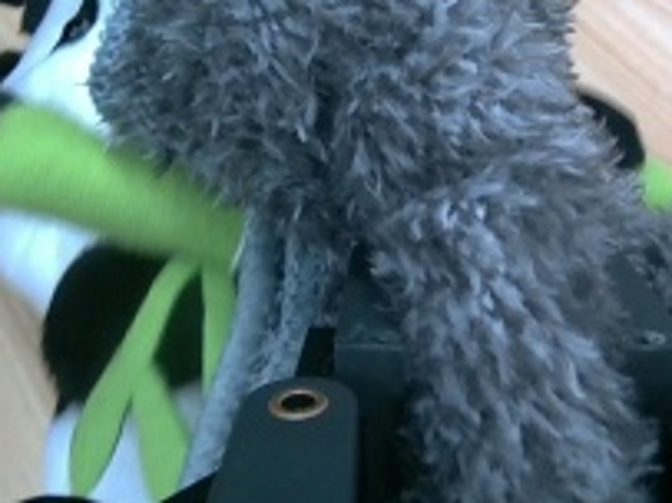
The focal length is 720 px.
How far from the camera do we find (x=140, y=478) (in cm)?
11.6

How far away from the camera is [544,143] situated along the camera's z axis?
82 millimetres

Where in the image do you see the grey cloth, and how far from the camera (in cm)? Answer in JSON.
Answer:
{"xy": [418, 134], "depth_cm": 8.4}

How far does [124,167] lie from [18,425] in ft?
0.433

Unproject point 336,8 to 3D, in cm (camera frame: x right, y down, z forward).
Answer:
(0.0, -3.0, 9.0)

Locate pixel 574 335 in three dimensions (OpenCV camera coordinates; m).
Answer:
(0.025, 0.009, 0.074)

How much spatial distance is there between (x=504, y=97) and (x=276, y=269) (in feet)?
0.133

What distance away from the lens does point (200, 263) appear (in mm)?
123

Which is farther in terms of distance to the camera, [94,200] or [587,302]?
[94,200]

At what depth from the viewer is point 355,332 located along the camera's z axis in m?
0.080

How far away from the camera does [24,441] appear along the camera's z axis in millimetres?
229

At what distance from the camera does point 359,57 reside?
89 mm

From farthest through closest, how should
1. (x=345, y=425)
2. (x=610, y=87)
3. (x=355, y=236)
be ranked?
(x=610, y=87)
(x=355, y=236)
(x=345, y=425)

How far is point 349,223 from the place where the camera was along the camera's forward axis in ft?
0.300

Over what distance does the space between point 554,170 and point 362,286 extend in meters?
0.027

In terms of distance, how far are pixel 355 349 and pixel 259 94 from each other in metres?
0.037

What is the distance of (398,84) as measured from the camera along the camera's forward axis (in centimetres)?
8.6

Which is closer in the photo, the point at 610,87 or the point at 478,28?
the point at 478,28
